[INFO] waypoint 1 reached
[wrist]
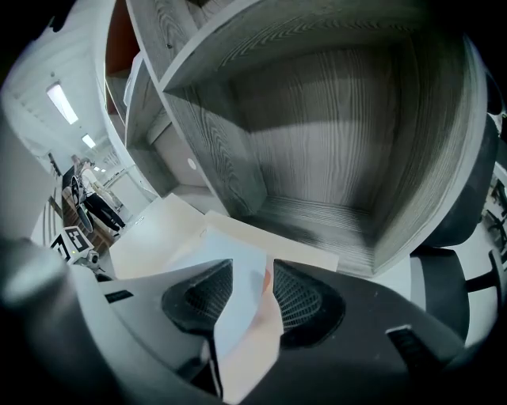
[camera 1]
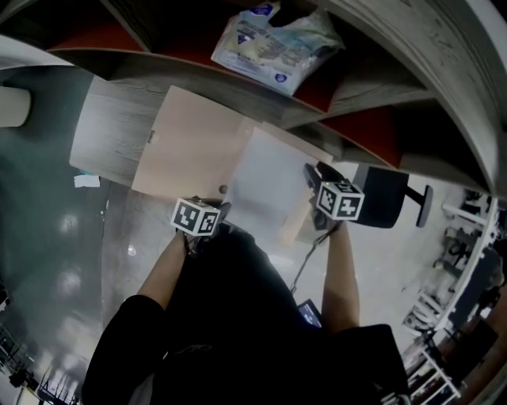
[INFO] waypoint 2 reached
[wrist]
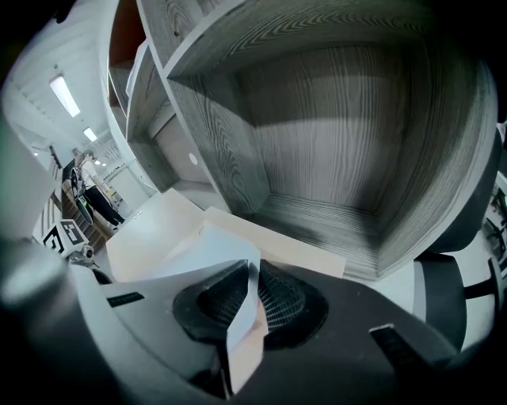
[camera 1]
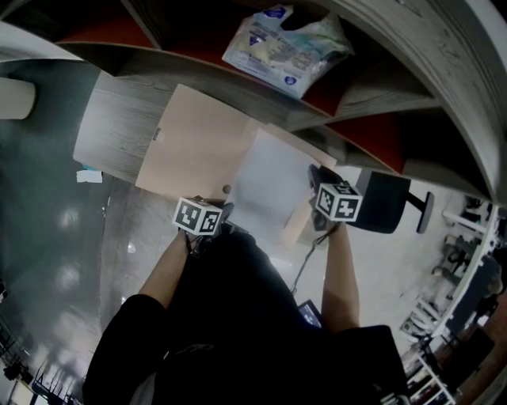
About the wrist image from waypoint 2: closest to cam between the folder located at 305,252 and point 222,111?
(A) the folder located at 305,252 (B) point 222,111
A

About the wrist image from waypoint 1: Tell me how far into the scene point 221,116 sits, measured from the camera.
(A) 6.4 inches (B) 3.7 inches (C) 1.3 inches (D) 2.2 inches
A

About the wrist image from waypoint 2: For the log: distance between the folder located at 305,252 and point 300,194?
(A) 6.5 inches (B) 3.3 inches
A

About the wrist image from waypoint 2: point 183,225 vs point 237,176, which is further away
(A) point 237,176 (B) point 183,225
B

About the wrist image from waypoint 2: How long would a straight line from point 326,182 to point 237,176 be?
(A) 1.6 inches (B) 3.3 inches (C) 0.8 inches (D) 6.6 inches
D

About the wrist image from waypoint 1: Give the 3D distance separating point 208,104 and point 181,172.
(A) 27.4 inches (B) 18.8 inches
B

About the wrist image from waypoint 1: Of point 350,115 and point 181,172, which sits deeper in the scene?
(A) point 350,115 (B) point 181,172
B

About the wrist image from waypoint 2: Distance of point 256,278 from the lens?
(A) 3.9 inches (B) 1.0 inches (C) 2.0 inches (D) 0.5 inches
A

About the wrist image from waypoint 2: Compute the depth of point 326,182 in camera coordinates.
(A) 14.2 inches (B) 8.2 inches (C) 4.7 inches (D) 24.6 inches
B

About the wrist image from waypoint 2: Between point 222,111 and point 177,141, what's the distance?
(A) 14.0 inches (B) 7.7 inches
A

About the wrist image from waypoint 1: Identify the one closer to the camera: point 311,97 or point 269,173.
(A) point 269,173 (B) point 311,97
B

